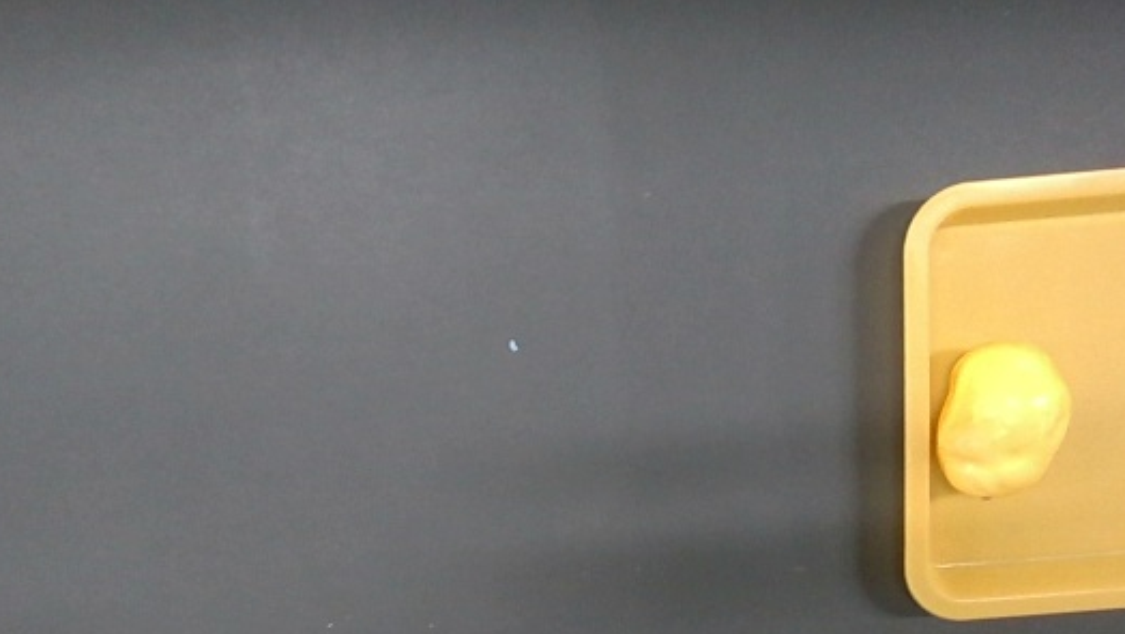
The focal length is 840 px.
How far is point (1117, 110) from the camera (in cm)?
48.5
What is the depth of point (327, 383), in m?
0.523
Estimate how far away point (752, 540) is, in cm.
53.6
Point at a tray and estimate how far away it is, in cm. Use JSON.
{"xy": [1061, 261], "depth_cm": 49.9}
